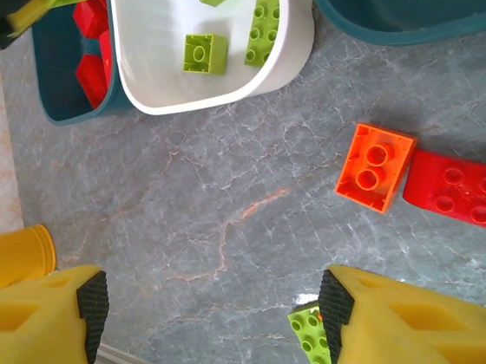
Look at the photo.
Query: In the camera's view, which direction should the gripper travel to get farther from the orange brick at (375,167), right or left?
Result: left
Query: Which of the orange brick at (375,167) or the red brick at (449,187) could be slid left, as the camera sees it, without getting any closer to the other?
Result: the orange brick
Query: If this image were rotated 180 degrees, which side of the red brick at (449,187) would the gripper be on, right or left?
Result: right
